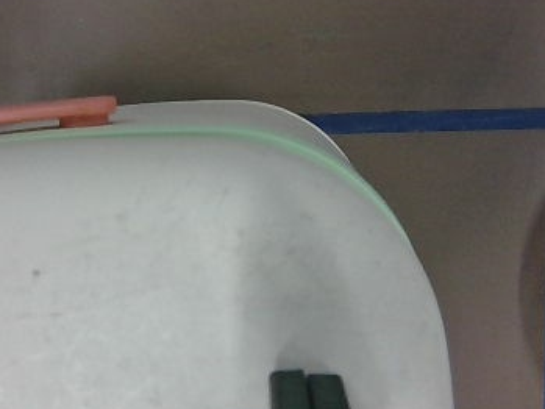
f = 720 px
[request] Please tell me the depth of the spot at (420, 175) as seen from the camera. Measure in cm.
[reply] 35.1 centimeters
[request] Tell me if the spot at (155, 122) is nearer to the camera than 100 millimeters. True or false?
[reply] false
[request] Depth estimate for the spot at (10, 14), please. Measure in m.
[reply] 0.336 meters
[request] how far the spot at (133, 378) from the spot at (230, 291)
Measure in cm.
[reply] 3.2 centimeters
